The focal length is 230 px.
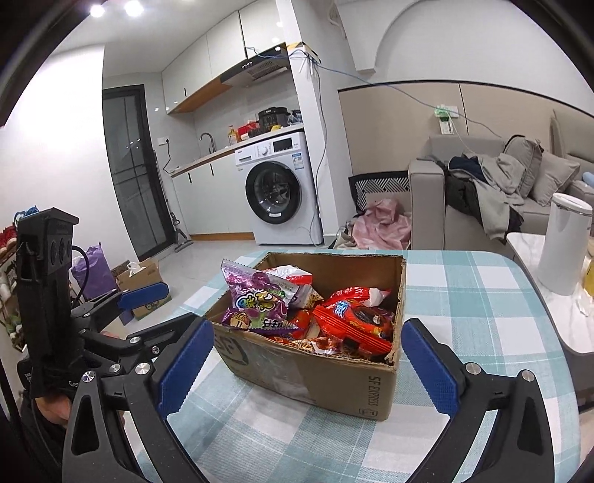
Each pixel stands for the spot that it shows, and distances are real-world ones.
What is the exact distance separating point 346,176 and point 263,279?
67.23 inches

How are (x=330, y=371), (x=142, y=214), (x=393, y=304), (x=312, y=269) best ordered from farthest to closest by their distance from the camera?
(x=142, y=214) > (x=312, y=269) > (x=393, y=304) > (x=330, y=371)

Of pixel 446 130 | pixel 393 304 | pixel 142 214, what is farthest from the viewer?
pixel 142 214

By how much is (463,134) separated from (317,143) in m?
1.201

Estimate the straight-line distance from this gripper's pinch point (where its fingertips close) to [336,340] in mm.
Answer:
52

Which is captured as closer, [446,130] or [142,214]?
[446,130]

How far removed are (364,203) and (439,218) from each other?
956mm

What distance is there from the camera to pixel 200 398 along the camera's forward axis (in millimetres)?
224

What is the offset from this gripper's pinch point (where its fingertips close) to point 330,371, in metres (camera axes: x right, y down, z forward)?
(0.016, 0.047, 0.023)

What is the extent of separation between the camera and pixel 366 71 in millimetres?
1393

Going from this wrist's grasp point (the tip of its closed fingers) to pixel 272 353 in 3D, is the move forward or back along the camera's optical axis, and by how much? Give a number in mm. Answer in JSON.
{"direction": "forward", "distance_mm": 45}

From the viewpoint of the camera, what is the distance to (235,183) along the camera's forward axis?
6.229ft

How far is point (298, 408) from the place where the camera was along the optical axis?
0.671 feet

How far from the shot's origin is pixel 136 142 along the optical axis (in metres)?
1.753

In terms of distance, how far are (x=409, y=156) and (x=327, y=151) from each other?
28.79 inches

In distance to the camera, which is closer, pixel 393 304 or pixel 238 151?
pixel 393 304

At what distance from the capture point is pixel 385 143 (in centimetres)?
164.5

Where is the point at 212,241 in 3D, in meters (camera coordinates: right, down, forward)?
(-1.074, -0.183, 2.434)

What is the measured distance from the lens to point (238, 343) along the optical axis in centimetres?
19.4

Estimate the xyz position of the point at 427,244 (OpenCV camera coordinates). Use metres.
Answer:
(0.676, -0.074, 1.160)

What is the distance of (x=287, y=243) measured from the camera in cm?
184.7

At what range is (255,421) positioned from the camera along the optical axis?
7.59 inches

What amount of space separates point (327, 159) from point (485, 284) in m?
1.323

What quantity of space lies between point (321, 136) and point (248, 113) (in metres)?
1.203

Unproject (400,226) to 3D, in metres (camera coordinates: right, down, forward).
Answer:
(0.679, -0.226, 1.563)

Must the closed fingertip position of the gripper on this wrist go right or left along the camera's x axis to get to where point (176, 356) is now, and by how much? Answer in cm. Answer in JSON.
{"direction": "left", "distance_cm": 5.0}
